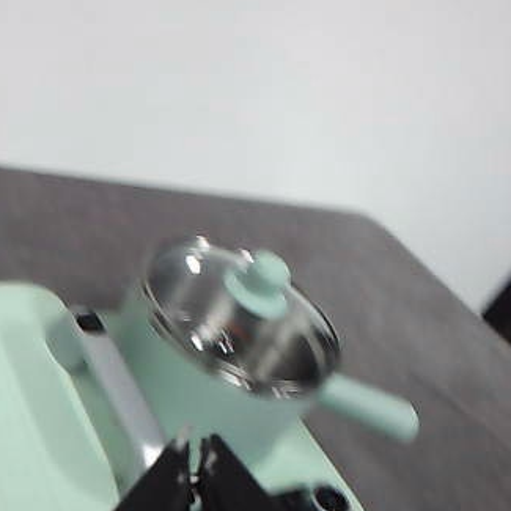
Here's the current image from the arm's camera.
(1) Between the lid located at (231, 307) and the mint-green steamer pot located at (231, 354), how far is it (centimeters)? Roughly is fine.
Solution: ~3 cm
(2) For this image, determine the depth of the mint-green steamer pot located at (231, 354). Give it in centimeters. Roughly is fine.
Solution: ~49 cm
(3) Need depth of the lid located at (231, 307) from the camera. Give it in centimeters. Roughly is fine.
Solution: ~49 cm
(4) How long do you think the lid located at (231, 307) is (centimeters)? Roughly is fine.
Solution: ~15 cm
